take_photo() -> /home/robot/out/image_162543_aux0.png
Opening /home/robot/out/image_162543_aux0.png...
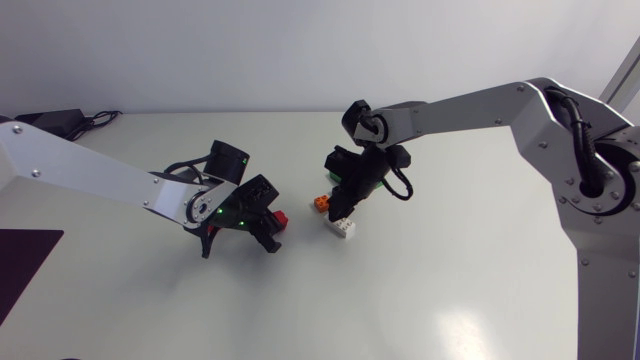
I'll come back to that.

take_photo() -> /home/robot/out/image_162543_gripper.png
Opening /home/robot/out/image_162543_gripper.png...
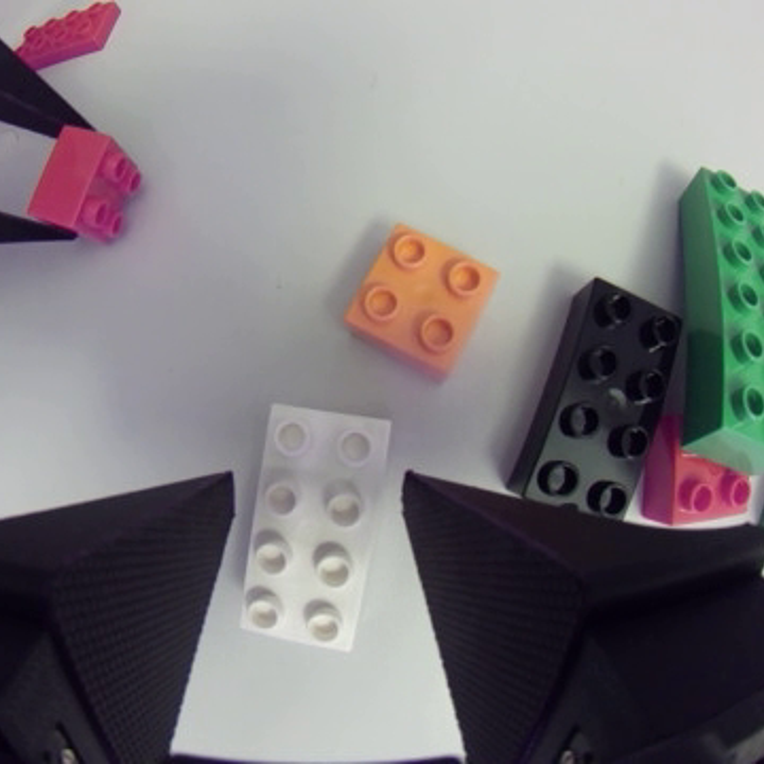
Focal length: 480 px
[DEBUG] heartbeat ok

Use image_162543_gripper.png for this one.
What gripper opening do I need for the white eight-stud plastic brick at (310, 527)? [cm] roughly 3.7 centimeters
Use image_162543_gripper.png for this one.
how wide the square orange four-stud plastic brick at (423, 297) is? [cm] roughly 3.1 centimeters
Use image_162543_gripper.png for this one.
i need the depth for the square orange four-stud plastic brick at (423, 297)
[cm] roughly 12.2 centimeters
